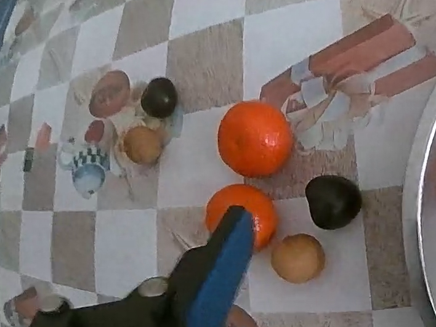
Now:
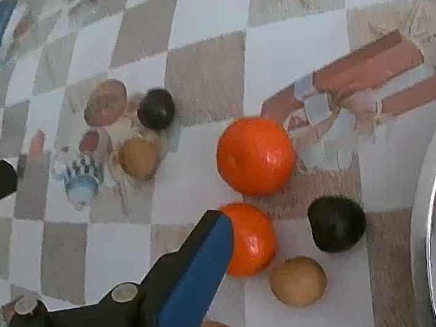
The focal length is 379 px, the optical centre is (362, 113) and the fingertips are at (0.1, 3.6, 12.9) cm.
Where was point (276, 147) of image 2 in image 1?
[274, 130]
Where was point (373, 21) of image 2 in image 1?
[366, 6]
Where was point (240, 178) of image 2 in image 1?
[241, 160]
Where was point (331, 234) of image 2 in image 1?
[329, 213]
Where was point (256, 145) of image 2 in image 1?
[255, 129]
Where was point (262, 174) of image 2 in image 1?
[262, 156]
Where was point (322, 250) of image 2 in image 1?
[321, 227]
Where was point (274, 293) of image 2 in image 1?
[275, 270]
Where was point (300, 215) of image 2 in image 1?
[299, 194]
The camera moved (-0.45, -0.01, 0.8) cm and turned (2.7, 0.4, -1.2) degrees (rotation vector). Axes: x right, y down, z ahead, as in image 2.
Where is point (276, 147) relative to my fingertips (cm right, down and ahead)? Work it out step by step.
Same point in image 1: (274, 130)
Lens distortion: small
Corrected for the turn = (274, 130) rotated by (-2.7, -0.4, 1.2) degrees = (270, 146)
Parallax in x = 270 − 276 = -6 px, too small to triangulate
Depth ≈ 17.4 cm
Right of the camera = (x − centre x) × depth ÷ focal length = (276 − 362) × 17.4 ÷ 379 = -3.9 cm
Down from the camera = (y − centre y) × depth ÷ focal length = (147 − 113) × 17.4 ÷ 379 = 1.6 cm
Offset = (right, down, depth) − fingertips = (-3.9, 1.6, 17.4) − (0.1, 3.6, 12.9) = (-4.0, -2.0, 4.5) cm
Between the fingers? no
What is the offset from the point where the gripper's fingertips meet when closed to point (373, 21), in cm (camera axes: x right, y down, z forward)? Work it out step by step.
Same point in image 1: (366, 6)
Lens distortion: small
Corrected for the turn = (366, 6) rotated by (-2.7, -0.4, 1.2) degrees = (365, 25)
Parallax in x = 365 − 373 = -8 px, too small to triangulate
Depth ≈ 22.2 cm
Right of the camera = (x − centre x) × depth ÷ focal length = (373 − 362) × 22.2 ÷ 379 = 0.6 cm
Down from the camera = (y − centre y) × depth ÷ focal length = (21 − 113) × 22.2 ÷ 379 = -5.4 cm
Offset = (right, down, depth) − fingertips = (0.6, -5.4, 22.2) − (0.1, 3.6, 12.9) = (0.5, -9.0, 9.3) cm
Between the fingers? no
